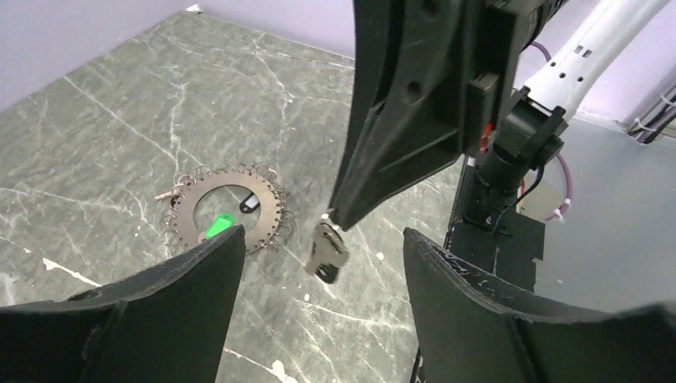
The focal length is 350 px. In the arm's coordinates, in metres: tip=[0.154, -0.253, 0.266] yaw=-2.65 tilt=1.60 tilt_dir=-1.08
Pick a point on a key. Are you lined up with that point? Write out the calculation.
Key: at (328, 254)
Spot straight below the gripper: (308, 378)
Error right in the image ≈ 0.005 m
Error up in the image ≈ 0.018 m
Image right, in the arm's axes = (cos(yaw), sin(yaw)) = (cos(-2.65), sin(-2.65)) = (-0.882, -0.472)
Image up, in the arm's axes = (-sin(yaw), cos(yaw)) = (0.472, -0.882)
Move = error right · image right + error up · image up = 0.005 · (-0.882, -0.472) + 0.018 · (0.472, -0.882) = (0.004, -0.018) m
New position = tip + move = (0.154, -0.253) + (0.004, -0.018) = (0.158, -0.271) m
Distance to move = √(0.004² + (-0.018)²) = 0.018 m
Lined up (within 0.02 m)? 0.018 < 0.02, so yes
